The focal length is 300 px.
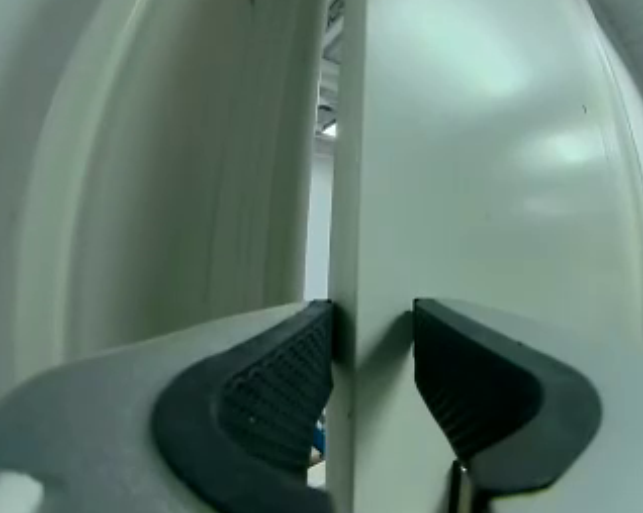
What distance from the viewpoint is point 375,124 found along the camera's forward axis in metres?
0.110

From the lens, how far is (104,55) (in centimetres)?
10.7

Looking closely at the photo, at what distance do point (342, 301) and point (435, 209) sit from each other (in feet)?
0.181

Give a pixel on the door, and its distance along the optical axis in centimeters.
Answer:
(484, 110), 13.4 centimeters

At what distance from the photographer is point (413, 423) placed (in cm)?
13.0

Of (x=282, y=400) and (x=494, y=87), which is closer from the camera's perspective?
(x=282, y=400)

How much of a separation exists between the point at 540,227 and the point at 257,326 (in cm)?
16.7

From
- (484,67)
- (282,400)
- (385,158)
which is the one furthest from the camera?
(484,67)

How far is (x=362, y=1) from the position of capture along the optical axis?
0.104 meters

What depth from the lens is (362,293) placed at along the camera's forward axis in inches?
4.48

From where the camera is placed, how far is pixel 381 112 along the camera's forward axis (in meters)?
0.110

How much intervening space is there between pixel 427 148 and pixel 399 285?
6.0cm

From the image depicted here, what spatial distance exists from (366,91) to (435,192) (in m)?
0.053

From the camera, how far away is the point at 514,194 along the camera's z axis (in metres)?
0.145

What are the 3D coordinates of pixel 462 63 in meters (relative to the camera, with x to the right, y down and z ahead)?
(0.074, -0.098, 0.126)

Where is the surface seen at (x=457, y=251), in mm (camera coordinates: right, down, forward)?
(61, 0, 131)

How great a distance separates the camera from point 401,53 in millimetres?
111

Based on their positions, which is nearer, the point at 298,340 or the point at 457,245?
the point at 298,340
